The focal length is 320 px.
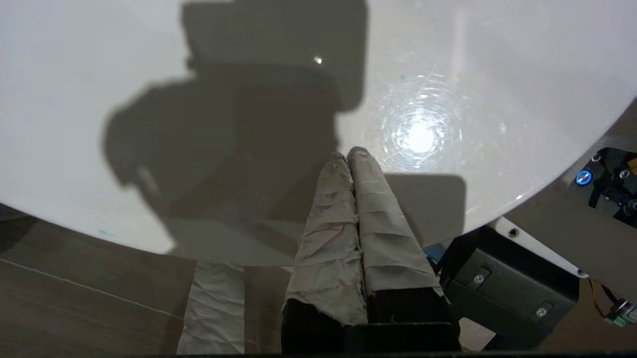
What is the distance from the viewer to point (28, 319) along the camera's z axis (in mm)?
439
